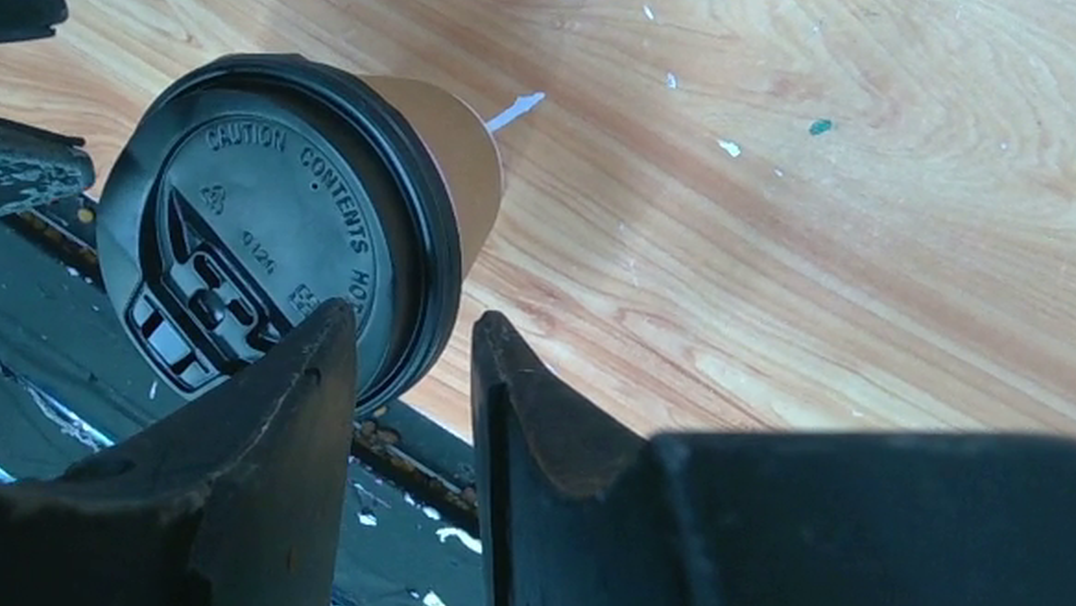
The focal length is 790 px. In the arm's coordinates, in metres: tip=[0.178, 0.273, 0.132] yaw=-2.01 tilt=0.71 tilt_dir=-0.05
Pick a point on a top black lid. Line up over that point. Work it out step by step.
Top black lid: at (274, 209)
Spot straight below the gripper: (448, 284)
Offset right in the picture: about -0.038 m
Offset up in the picture: about 0.015 m
Picture right, in the arm's axes = (cos(yaw), sin(yaw)) = (cos(-2.01), sin(-2.01)) = (-0.425, -0.905)
Picture up, in the arm's axes = (-sin(yaw), cos(yaw)) = (0.905, -0.425)
Move = offset right * picture right + offset up * picture up = -0.038 * (-0.425, -0.905) + 0.015 * (0.905, -0.425) = (0.030, 0.028) m
Goal = tip + move = (0.178, 0.273) + (0.030, 0.028) = (0.208, 0.301) m
Distance to move = sqrt(0.030^2 + 0.028^2) = 0.041 m
Lined up to begin with (within 0.02 m)? 0.041 >= 0.02, so no
